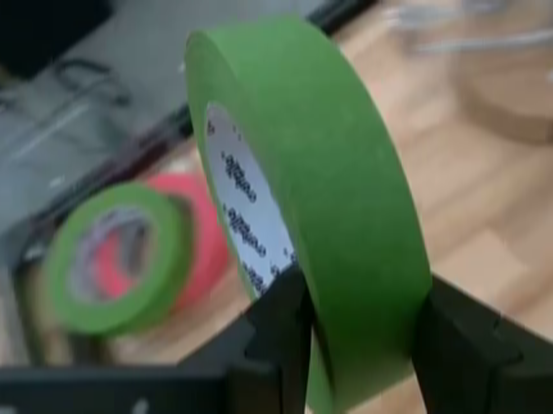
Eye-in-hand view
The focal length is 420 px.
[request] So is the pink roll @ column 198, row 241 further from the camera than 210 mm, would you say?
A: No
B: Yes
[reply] B
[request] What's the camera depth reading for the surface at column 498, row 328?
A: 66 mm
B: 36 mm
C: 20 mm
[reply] A
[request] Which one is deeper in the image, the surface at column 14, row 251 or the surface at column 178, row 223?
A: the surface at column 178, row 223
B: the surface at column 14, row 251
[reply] B
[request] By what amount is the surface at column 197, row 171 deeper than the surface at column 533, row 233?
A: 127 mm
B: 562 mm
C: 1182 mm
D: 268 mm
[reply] A
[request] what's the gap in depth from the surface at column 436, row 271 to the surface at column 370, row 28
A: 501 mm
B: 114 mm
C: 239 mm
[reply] B
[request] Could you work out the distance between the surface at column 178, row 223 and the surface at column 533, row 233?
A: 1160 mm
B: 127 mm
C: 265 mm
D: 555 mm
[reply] C
